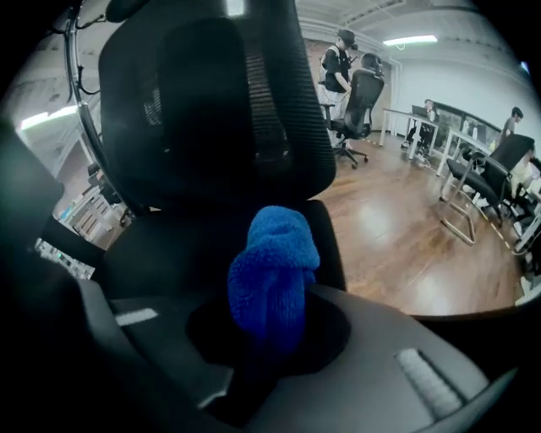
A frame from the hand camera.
Input: Which of the surface at (321, 224) and the surface at (238, 313) is at the front, depth-wise?
Output: surface at (238, 313)
Input: need distance the blue terry cloth at (273, 278) to the surface at (259, 327)
I need it in inches. Leave out the unit.
Output: 1.2
Input: What depth would a depth sensor at the camera report for the surface at (282, 285) (inches)? Leave out the unit.
Output: 2.7
